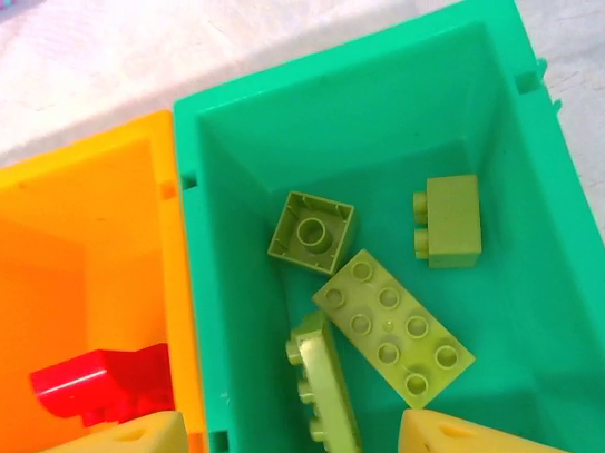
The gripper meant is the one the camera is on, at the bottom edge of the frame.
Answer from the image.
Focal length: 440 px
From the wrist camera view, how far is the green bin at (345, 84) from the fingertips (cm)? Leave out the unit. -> 11.8
